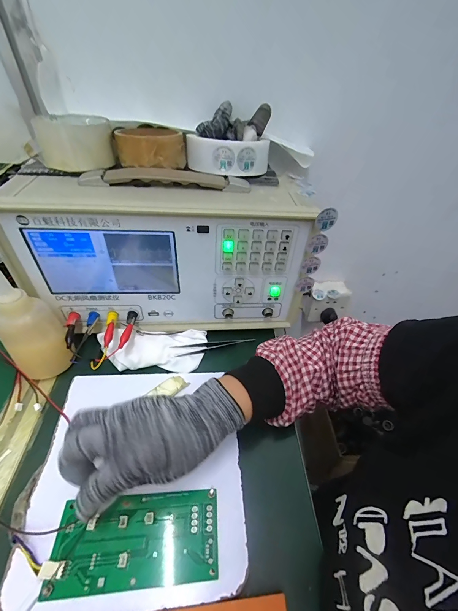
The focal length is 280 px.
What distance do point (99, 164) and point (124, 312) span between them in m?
0.185

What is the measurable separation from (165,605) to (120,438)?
0.133 metres

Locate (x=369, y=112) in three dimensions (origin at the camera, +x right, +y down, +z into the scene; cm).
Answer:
(13.7, -18.7, 27.3)

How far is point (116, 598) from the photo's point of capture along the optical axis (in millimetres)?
216

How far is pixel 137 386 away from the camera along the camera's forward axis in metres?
0.352

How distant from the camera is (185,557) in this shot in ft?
0.767

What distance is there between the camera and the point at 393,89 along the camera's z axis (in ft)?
0.719

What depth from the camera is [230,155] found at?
0.345m

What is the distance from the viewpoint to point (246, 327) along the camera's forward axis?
16.74 inches

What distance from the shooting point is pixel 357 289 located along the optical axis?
2.209ft

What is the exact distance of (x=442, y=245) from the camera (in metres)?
0.525

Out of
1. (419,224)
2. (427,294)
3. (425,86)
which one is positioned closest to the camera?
(425,86)

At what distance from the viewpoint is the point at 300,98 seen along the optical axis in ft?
1.119

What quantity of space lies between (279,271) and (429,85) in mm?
213

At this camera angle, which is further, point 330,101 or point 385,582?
point 330,101

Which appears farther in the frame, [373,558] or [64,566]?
[64,566]

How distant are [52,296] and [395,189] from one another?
0.509 metres

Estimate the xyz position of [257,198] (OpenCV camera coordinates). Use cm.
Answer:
(3.5, -12.7, 33.9)

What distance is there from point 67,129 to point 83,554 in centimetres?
40.3

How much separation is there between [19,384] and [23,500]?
5.56 inches

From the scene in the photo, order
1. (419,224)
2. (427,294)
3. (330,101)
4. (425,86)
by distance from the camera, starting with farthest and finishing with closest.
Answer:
(427,294) > (419,224) > (330,101) > (425,86)

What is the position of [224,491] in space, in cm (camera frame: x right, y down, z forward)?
(-0.4, 18.4, 27.3)

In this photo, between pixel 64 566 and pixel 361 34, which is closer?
pixel 361 34
